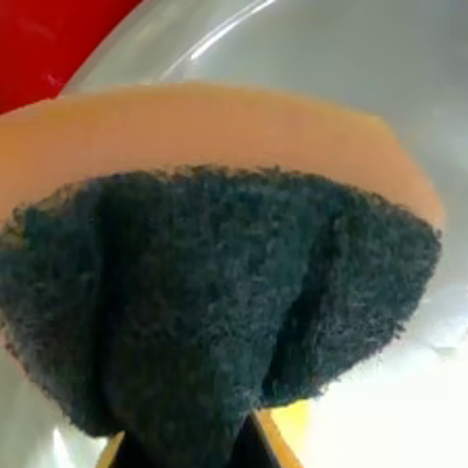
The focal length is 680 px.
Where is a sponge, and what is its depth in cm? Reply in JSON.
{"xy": [188, 225], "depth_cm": 7.1}
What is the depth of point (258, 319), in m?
0.075
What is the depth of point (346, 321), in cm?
7.9
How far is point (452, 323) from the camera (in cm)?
13.3
